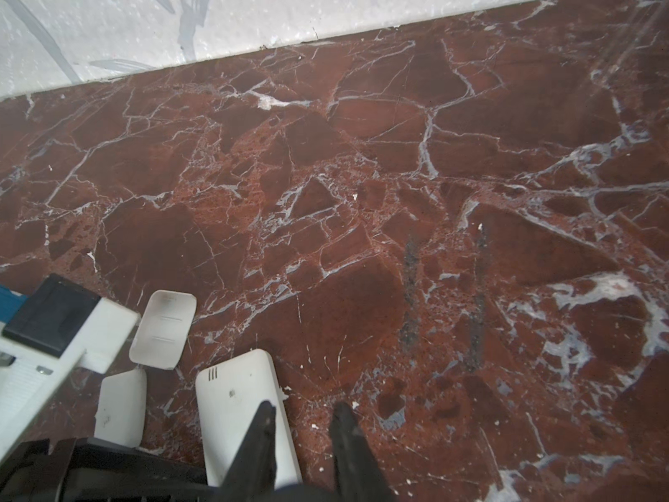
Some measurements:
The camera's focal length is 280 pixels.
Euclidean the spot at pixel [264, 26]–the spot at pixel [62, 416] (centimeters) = 47
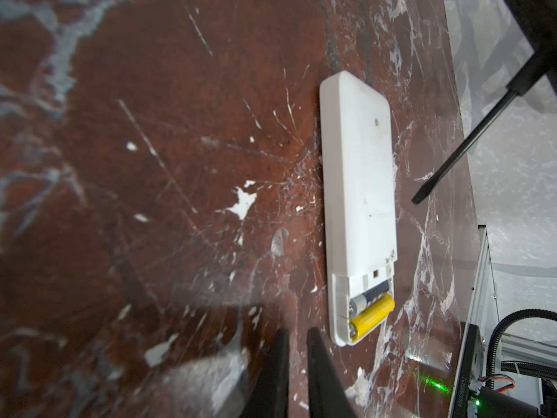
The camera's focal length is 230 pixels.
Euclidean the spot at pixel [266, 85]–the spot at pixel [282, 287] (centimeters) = 8
